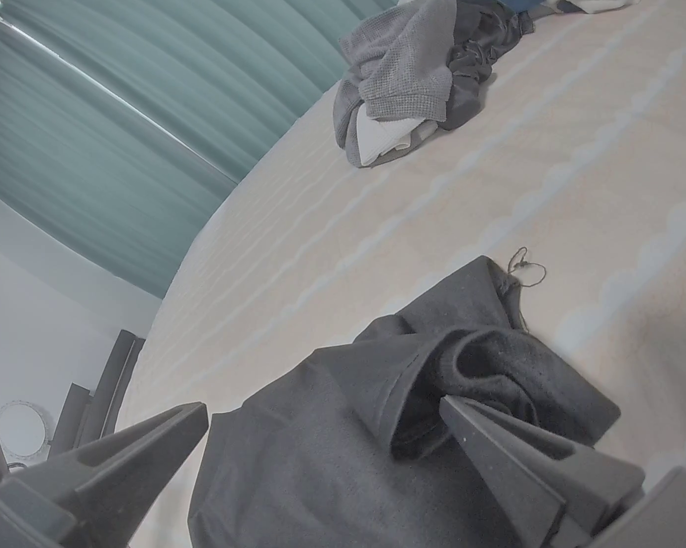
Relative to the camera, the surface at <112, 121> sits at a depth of 107.7 centimeters.
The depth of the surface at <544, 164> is 14.6 centimeters.
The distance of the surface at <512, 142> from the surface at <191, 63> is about 162.3 centimeters.
